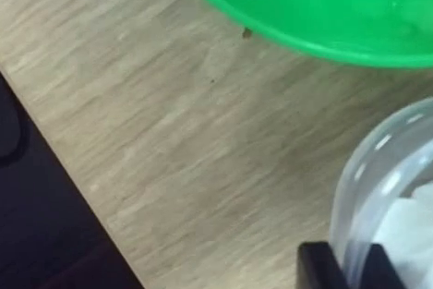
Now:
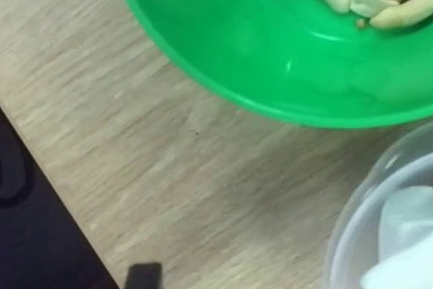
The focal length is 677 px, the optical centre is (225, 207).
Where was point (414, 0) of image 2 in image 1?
out of view
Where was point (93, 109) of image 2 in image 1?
[93, 53]
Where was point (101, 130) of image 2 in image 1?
[102, 78]
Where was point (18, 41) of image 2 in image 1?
out of view
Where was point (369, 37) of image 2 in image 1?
out of view
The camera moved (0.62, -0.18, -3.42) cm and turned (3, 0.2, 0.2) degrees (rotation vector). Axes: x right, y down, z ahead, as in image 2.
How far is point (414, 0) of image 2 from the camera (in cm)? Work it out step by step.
Same point in image 1: out of view, so can't triangulate
Estimated depth ~ 23.8 cm
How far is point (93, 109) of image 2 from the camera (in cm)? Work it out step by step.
Same point in image 1: (93, 53)
Lens distortion: small
Without the rotation = (93, 53) rotated by (-3, -0.2, -0.2) degrees = (91, 90)
Shift in y = 90 - 109 = -19 px
Pixels from centre = 90 - 207 = -117 px
Depth = (focal length * move down - pixels from centre * move ahead) / shift = (677 * (-0.18) - (-117) * (-3.42)) / (-19) = (-121.86 - 400.14) / (-19) = -522 / (-19) = 27.5 cm
